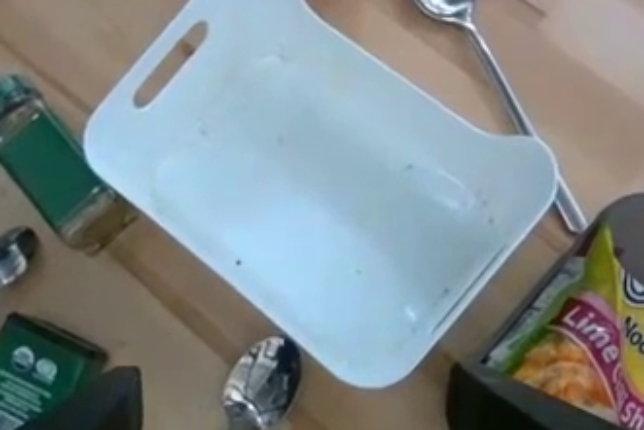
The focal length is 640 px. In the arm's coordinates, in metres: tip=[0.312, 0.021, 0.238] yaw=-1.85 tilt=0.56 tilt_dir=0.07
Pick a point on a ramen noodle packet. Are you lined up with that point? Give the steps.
Ramen noodle packet: at (600, 345)
Where the gripper would land: (364, 399)
Gap right in the image ≈ 0.099 m
Gap up in the image ≈ 0.022 m
Image right, in the arm's axes = (cos(yaw), sin(yaw)) = (cos(-1.85), sin(-1.85)) = (-0.276, -0.961)
Image up, in the arm's axes = (-sin(yaw), cos(yaw)) = (0.961, -0.276)
Move = gap right × image right + gap up × image up = 0.099 × (-0.276, -0.961) + 0.022 × (0.961, -0.276) = (-0.006, -0.101) m
New position = tip + move = (0.312, 0.021) + (-0.006, -0.101) = (0.306, -0.080) m
Distance to move = √((-0.006)² + (-0.101)²) = 0.101 m
Lined up (within 0.02 m)? 0.101 ≥ 0.02, so no
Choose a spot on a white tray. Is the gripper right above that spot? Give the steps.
White tray: at (333, 189)
Where the gripper would land: (364, 399)
Gap right in the image ≈ -0.015 m
Gap up in the image ≈ 0.120 m
Image right, in the arm's axes = (cos(yaw), sin(yaw)) = (cos(-1.85), sin(-1.85)) = (-0.276, -0.961)
Image up, in the arm's axes = (-sin(yaw), cos(yaw)) = (0.961, -0.276)
Move = gap right × image right + gap up × image up = -0.015 × (-0.276, -0.961) + 0.120 × (0.961, -0.276) = (0.119, -0.019) m
New position = tip + move = (0.312, 0.021) + (0.119, -0.019) = (0.431, 0.002) m
Distance to move = √(0.119² + (-0.019)²) = 0.121 m
Lined up (within 0.02 m)? 0.121 ≥ 0.02, so no
